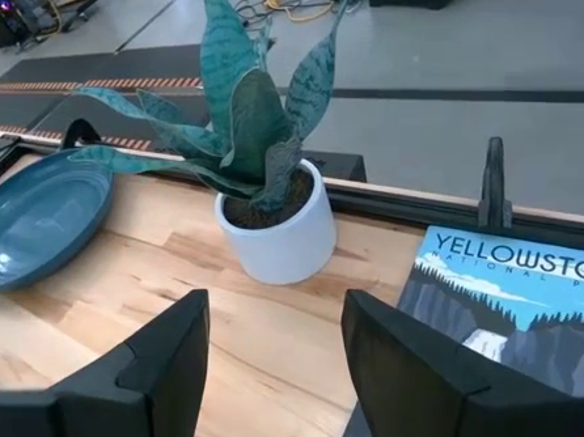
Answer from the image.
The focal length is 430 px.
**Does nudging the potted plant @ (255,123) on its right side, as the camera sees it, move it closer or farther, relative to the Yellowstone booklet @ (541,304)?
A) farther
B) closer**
A

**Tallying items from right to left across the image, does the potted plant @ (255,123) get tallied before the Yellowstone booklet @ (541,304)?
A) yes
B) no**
B

